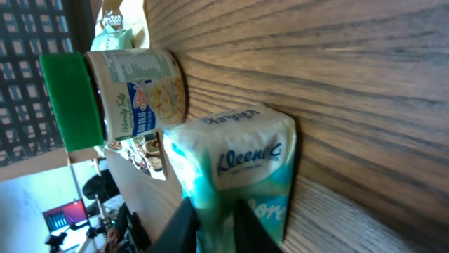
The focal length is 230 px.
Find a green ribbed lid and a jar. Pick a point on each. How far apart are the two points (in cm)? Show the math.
Green ribbed lid: at (66, 76), depth: about 13.1 cm
Jar: at (116, 88), depth: about 14.3 cm
Gap in the image plane: about 2.5 cm
Depth gap = 14.3 - 13.1 = 1.2 cm
Straight-line distance = sqrt(gap in the image plane^2 + depth gap^2) = sqrt(2.5^2 + 1.2^2) = 2.8 cm
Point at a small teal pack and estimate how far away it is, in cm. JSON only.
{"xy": [229, 150], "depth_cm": 7.7}
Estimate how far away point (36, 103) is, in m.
0.409
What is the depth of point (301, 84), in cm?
9.1
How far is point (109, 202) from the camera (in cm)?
323.1
